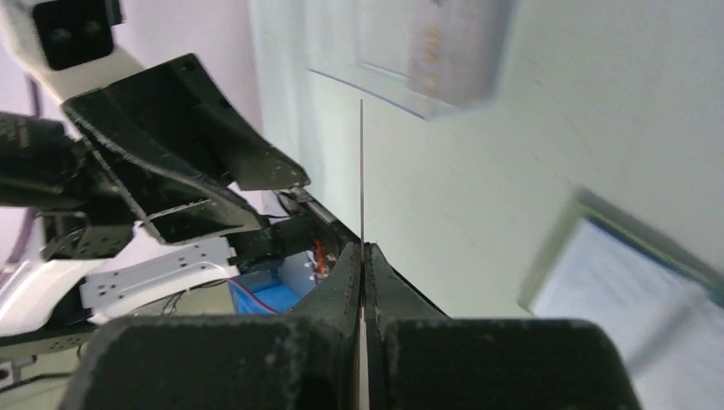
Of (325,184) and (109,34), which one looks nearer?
(109,34)

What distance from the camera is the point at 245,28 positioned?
0.723m

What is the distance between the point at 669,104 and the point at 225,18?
0.734 meters

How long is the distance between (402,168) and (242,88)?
1.729ft

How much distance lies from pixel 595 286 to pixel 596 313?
19 millimetres

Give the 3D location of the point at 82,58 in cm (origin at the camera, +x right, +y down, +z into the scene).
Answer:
(-16.9, -8.8, 21.7)

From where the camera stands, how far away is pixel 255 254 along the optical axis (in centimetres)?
56.0

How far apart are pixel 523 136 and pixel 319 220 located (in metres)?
0.402

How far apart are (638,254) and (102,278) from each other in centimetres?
59.7

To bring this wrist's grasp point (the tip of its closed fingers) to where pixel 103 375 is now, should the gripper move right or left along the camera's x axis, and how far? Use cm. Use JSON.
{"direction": "left", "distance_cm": 2.2}

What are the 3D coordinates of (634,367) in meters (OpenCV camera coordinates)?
(0.166, 0.099, 0.224)

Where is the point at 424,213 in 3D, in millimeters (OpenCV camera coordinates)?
(61, 7, 376)

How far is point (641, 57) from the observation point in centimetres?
18.8

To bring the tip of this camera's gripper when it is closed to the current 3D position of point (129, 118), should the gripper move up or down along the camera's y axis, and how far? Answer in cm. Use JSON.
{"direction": "up", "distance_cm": 6.8}

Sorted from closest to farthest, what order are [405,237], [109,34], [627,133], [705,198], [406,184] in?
[705,198] → [627,133] → [109,34] → [406,184] → [405,237]

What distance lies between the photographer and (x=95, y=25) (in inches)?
8.40

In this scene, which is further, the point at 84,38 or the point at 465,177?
the point at 465,177

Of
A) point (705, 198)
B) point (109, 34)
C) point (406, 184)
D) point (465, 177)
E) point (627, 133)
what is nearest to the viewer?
point (705, 198)

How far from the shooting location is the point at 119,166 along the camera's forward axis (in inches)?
8.42

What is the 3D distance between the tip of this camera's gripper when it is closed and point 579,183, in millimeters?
163

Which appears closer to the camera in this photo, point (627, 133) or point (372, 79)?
point (627, 133)

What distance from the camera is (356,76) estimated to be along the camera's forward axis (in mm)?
422

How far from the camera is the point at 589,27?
0.674 feet

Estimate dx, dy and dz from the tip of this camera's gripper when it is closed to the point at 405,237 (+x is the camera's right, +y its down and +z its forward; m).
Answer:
(0.046, 0.017, 0.268)

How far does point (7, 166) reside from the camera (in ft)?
0.773

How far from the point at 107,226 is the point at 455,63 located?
308 mm

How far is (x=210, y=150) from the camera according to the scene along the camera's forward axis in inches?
10.16
